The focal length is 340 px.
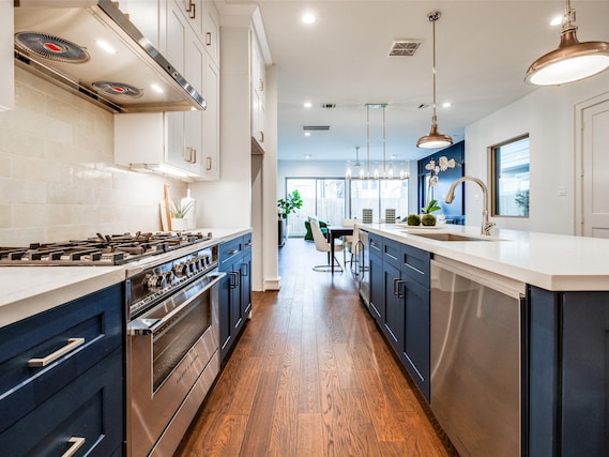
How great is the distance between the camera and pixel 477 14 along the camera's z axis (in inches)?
125

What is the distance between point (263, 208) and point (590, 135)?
411 cm

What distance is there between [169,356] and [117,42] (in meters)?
1.18

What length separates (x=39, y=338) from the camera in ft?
2.16

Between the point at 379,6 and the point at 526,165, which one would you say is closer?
the point at 379,6

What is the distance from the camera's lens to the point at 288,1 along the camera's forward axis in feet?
9.74

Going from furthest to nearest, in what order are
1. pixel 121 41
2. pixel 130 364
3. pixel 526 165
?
1. pixel 526 165
2. pixel 121 41
3. pixel 130 364

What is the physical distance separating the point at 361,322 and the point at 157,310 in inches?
87.0

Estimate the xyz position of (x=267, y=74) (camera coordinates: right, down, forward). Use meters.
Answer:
(-0.47, -1.93, 4.30)

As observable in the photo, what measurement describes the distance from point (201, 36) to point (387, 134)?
599 cm

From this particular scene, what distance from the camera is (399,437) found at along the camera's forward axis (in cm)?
150

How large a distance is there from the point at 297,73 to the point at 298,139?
4.04 meters

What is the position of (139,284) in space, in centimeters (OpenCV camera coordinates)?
(-52, 17, 107)

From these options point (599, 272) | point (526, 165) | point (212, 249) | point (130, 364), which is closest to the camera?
point (599, 272)

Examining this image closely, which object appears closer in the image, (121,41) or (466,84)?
(121,41)

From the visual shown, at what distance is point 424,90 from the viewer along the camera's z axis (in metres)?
5.11

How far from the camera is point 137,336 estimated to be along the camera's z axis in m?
1.04

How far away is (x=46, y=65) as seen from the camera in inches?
54.7

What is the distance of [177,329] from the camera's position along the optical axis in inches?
54.3

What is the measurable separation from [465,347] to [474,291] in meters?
0.21

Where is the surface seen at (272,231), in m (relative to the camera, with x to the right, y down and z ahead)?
(-0.39, 0.04, 4.18)

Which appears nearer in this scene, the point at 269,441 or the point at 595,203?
the point at 269,441

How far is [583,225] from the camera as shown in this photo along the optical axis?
14.6 ft
